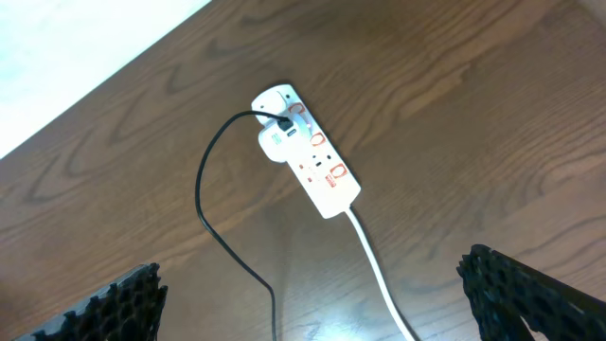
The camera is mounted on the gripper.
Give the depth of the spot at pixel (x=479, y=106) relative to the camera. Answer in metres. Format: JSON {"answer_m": 0.42}
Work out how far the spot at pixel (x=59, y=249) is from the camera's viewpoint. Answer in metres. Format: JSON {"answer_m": 0.53}
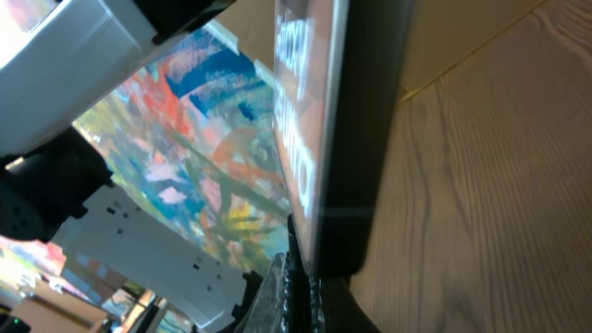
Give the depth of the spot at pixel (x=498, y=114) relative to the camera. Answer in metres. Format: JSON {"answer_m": 0.45}
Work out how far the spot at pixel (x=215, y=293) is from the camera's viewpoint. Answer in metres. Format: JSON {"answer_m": 0.34}
